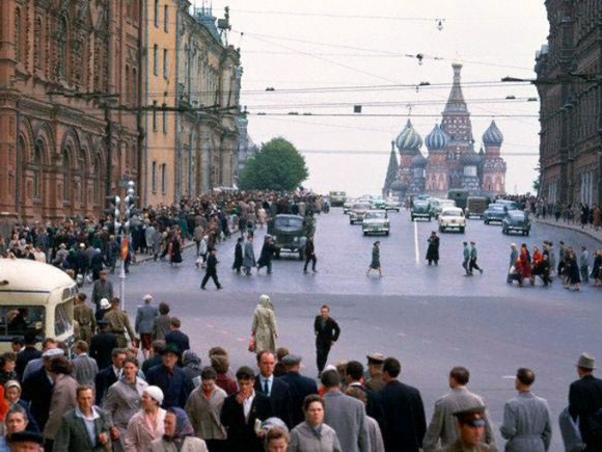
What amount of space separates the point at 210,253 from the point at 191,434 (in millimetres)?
33389

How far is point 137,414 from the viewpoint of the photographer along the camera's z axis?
12.7 m

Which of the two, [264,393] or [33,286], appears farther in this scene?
[33,286]

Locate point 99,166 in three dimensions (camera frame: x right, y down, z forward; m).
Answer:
(-8.56, -2.51, 66.81)

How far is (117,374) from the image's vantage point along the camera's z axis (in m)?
16.0

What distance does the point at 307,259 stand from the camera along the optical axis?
175 feet

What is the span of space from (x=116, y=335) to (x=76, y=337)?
1.43 meters

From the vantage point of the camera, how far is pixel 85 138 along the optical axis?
62.8 metres

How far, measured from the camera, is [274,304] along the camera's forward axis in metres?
40.5

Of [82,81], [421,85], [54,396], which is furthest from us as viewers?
[82,81]

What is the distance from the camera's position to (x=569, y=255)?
49500 mm

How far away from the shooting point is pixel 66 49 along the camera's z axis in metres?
60.9

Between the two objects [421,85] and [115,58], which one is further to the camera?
[115,58]

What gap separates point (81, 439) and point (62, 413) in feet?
6.64

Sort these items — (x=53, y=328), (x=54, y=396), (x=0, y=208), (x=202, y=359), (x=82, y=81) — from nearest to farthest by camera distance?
(x=54, y=396) < (x=53, y=328) < (x=202, y=359) < (x=0, y=208) < (x=82, y=81)

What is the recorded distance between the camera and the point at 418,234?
79.4 meters

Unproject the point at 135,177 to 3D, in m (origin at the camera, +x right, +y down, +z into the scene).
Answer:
(-8.04, -2.37, 76.57)

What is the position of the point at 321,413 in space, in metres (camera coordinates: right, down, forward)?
(0.15, 1.35, 11.44)

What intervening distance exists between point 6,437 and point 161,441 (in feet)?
4.72

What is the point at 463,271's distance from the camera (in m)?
55.6

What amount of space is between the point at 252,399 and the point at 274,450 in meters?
3.20

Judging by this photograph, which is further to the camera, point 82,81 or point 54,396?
point 82,81

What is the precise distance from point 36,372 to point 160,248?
43.8 meters
